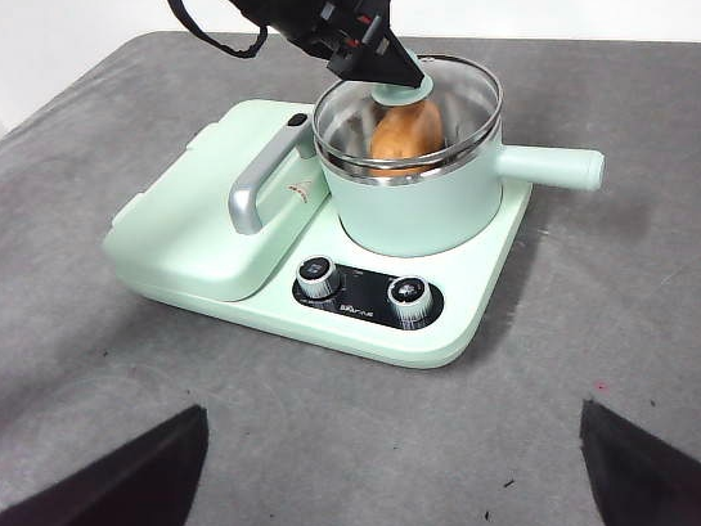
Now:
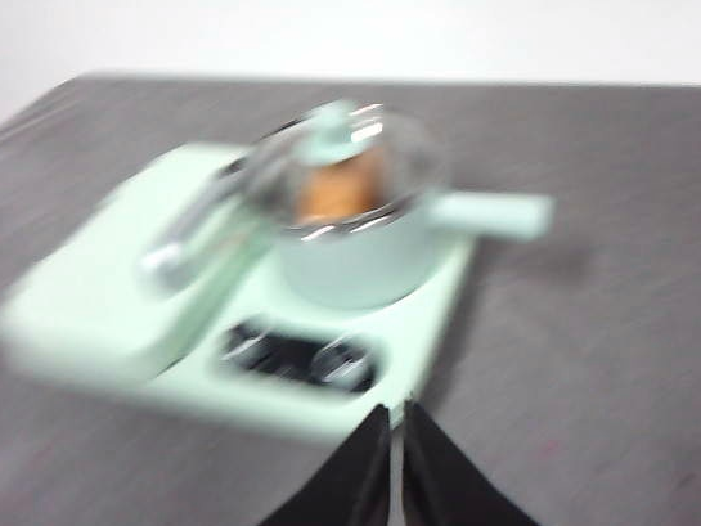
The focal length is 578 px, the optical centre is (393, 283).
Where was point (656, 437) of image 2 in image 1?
out of view
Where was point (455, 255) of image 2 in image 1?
[513, 206]
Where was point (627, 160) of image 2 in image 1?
[690, 118]
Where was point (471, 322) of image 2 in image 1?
[526, 271]
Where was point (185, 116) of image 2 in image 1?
[252, 71]
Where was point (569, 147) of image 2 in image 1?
[631, 104]
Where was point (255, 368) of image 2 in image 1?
[327, 300]
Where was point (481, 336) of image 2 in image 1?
[536, 284]
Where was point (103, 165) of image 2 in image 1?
[176, 117]
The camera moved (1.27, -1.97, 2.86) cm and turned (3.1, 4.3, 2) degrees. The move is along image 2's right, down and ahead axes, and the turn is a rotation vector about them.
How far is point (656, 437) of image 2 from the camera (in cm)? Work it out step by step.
Same point in image 1: out of view, so can't triangulate
Depth by eye ~ 41.0 cm
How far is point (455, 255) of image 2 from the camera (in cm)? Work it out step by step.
Same point in image 1: (513, 206)
Lens distortion: small
With the camera's turn undone = (513, 206) rotated by (-3.1, -4.3, -2) degrees = (466, 235)
Disparity in y = 235 - 255 = -20 px
Pixels from centre = 235 - 283 = -48 px
Depth = (focal length * move down - pixels from centre * move ahead) / disparity = (578 * (-1.97) - (-48) * 2.86) / (-20) = (-1138.66 - (-137.28)) / (-20) = -1001.38 / (-20) = 50.1 cm
